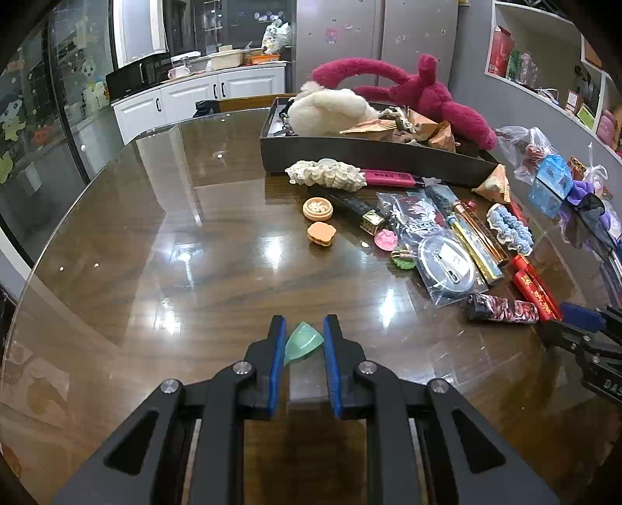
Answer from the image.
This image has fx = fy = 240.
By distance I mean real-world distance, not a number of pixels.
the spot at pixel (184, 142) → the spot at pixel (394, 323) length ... 394 mm
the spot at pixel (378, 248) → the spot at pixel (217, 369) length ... 140 mm
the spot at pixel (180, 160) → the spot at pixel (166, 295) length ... 225 mm
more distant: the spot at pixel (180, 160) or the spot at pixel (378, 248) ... the spot at pixel (180, 160)
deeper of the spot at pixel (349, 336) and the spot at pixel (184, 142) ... the spot at pixel (184, 142)
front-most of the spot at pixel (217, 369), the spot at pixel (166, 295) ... the spot at pixel (217, 369)
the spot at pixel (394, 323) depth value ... 138 mm
